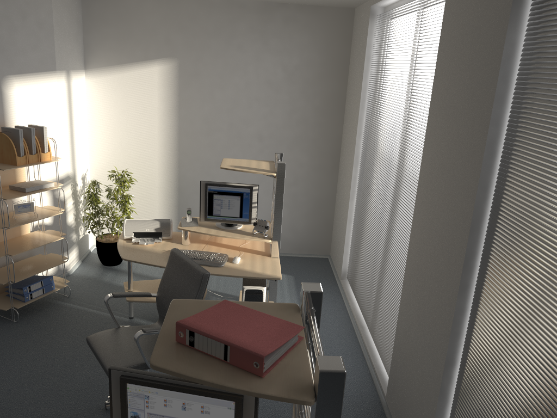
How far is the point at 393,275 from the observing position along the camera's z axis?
3.70 meters

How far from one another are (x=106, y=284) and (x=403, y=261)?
317cm

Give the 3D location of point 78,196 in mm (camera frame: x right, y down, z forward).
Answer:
(-2258, -144, 5435)

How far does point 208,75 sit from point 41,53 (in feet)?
5.72

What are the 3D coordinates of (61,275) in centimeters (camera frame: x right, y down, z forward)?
(-232, 71, 517)

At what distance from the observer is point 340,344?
4.27 metres

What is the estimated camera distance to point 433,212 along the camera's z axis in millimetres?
2798

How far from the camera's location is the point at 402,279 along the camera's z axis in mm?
3485

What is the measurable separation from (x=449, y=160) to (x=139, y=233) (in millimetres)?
2881

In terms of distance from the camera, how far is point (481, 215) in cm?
230

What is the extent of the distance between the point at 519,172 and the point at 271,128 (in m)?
3.93

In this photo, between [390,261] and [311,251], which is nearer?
[390,261]

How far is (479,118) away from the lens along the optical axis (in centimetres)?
228

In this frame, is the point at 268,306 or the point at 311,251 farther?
the point at 311,251

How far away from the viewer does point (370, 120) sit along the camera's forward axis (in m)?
4.78

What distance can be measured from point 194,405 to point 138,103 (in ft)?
15.1

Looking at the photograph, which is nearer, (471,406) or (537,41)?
(537,41)

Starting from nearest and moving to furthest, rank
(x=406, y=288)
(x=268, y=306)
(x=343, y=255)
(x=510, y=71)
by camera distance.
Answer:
(x=268, y=306) < (x=510, y=71) < (x=406, y=288) < (x=343, y=255)

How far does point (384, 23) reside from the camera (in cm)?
465

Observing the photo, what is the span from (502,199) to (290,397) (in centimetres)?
142

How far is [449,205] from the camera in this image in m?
2.58

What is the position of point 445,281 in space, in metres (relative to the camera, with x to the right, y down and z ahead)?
(0.89, 0.39, 2.58)

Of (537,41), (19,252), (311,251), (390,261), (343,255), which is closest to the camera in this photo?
(537,41)
